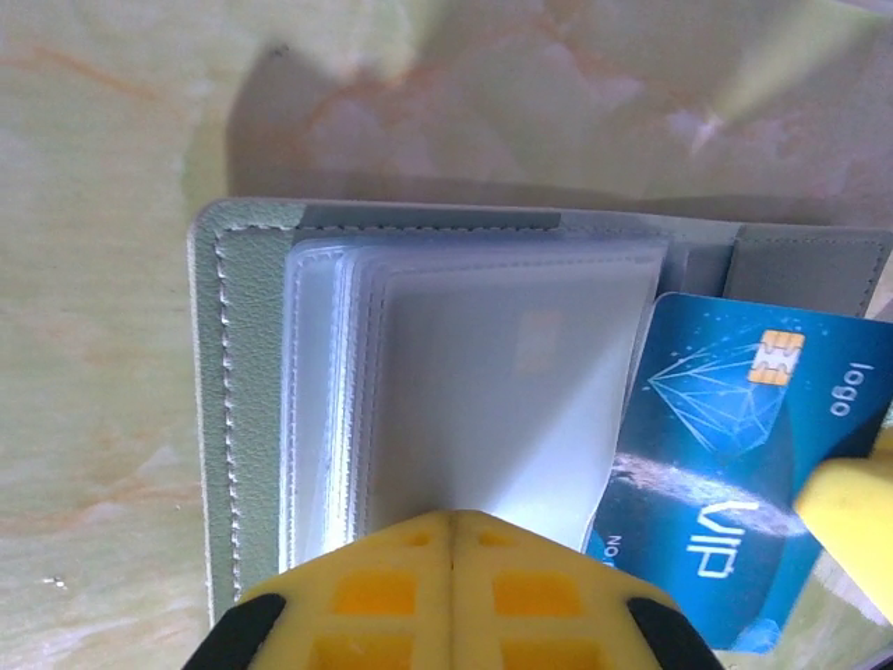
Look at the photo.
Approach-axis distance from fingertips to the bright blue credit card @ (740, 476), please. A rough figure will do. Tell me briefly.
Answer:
2 cm ahead.
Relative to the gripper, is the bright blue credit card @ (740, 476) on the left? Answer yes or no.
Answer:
no
